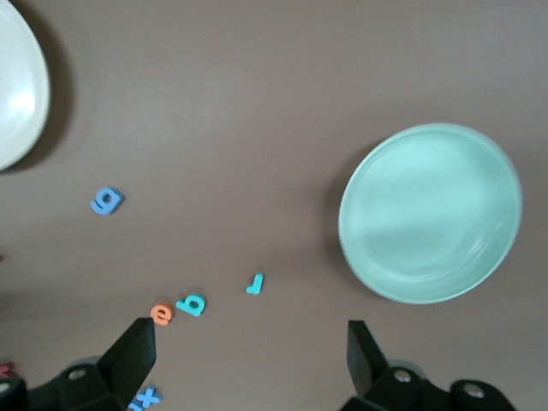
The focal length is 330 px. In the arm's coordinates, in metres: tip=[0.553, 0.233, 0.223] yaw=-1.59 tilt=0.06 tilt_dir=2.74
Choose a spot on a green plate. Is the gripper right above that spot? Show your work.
Green plate: at (431, 211)
Going straight down, the gripper lands at: (269, 225)
Offset right in the picture ~ 0.186 m
Offset up in the picture ~ 0.016 m
Picture right, in the arm's axes = (cos(yaw), sin(yaw)) = (cos(-1.59), sin(-1.59)) = (-0.019, -1.000)
Picture up, in the arm's axes = (-sin(yaw), cos(yaw)) = (1.000, -0.019)
Move = offset right * picture right + offset up * picture up = 0.186 * (-0.019, -1.000) + 0.016 * (1.000, -0.019) = (0.012, -0.186) m
Goal = tip + move = (0.553, 0.233) + (0.012, -0.186) = (0.565, 0.047) m
Length of the move = sqrt(0.012**2 + (-0.186)**2) = 0.186 m
Lined up (within 0.02 m)? 0.186 >= 0.02, so no
